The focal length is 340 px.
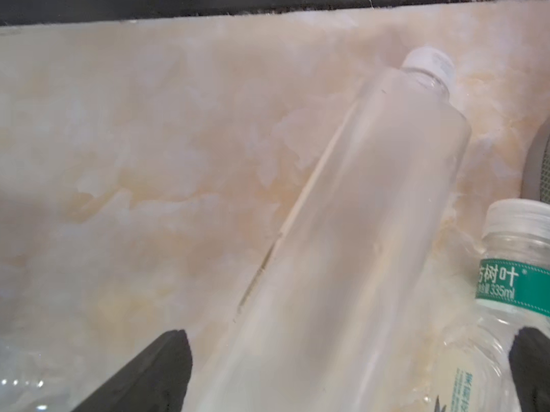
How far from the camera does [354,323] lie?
176 millimetres

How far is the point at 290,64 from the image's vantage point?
20.0cm

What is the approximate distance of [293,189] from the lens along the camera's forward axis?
18.7 centimetres

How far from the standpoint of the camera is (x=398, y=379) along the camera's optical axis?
173mm

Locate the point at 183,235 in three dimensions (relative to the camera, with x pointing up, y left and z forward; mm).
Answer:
(-12, 42, 181)

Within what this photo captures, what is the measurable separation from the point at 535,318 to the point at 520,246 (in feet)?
0.094

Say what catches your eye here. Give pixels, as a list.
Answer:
- clear bottle [357,210]

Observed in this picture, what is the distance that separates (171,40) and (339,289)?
0.157 meters

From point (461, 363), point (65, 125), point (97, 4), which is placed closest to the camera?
point (461, 363)

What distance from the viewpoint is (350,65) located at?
0.202m

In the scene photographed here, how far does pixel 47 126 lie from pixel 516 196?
26.0 cm

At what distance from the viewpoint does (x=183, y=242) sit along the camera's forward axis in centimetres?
18.0

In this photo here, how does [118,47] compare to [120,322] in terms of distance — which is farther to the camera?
[118,47]

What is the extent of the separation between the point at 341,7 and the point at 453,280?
185 millimetres

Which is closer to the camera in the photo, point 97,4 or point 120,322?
point 120,322

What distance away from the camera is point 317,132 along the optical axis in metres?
0.193

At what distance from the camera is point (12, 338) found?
0.171m

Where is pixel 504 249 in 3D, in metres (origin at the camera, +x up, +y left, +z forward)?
(-0.020, -0.108, 0.146)
